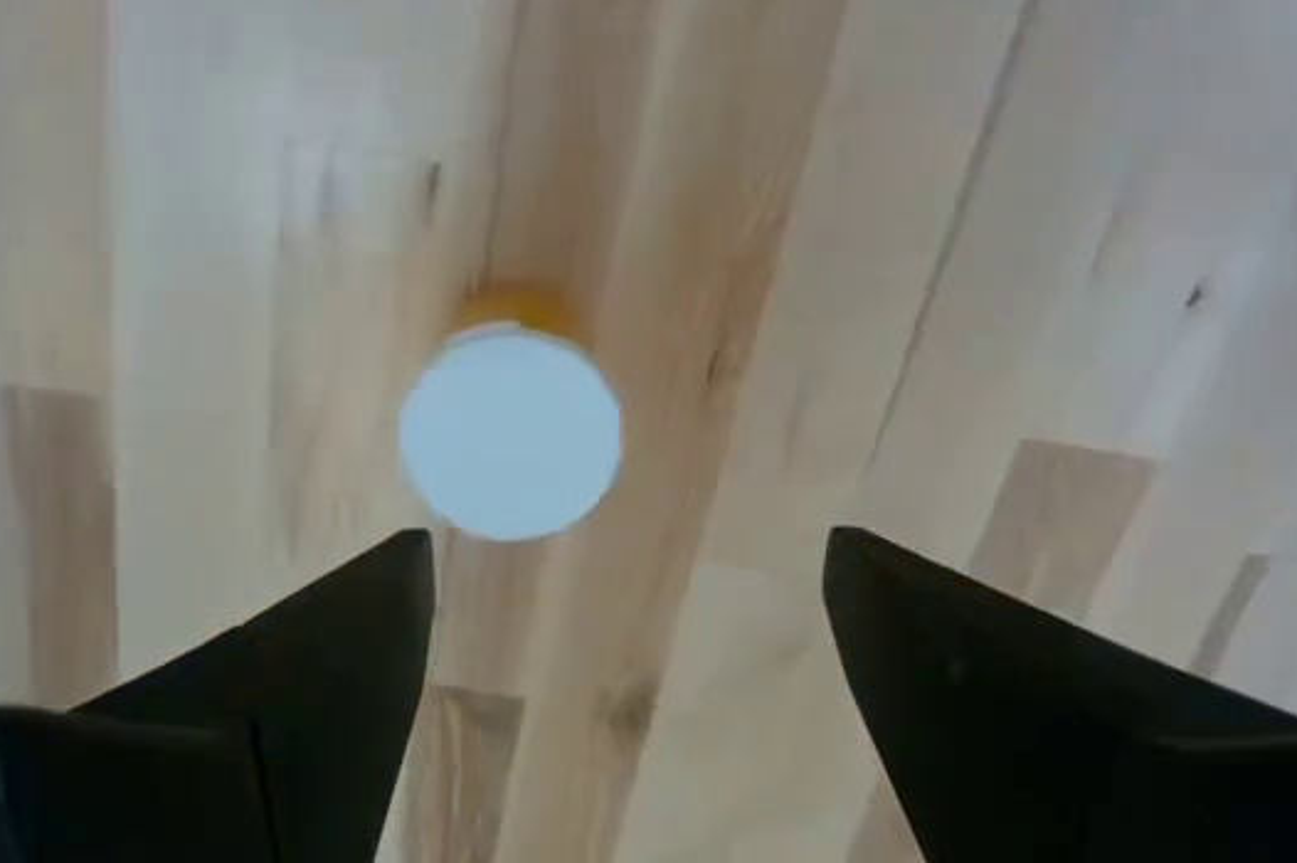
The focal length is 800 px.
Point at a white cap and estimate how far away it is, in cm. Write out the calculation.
Location: (514, 405)
Edges: (400, 431), (620, 431)
Apparent span = 620 − 400 = 220 px
Real span ≈ 4.4 cm
Depth = focal length × real span / apparent span = 800 × 4.4 / 220 = 16.0 cm
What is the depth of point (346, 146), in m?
0.201
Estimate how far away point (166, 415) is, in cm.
22.4
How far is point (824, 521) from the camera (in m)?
0.244
